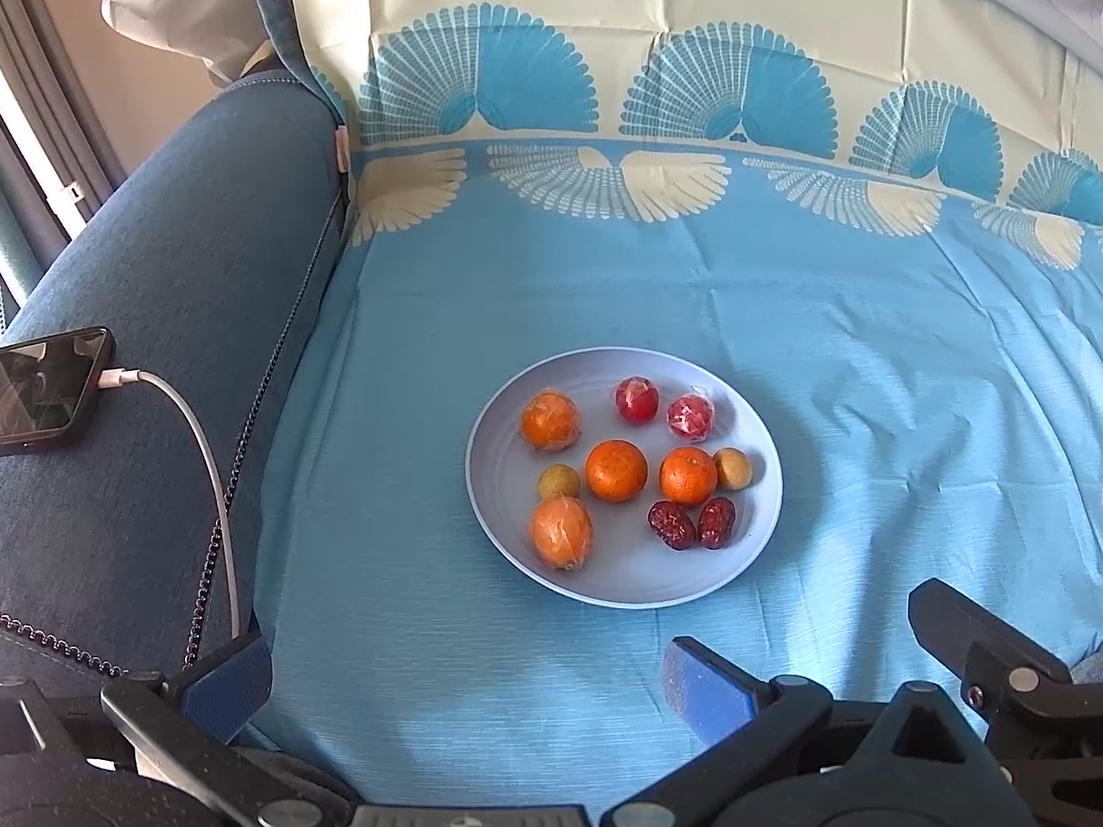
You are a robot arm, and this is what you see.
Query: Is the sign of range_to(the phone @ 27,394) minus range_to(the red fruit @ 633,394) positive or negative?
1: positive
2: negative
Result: 2
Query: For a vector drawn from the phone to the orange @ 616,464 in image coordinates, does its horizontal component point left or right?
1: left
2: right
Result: 2
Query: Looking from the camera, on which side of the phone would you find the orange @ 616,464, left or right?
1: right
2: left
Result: 1
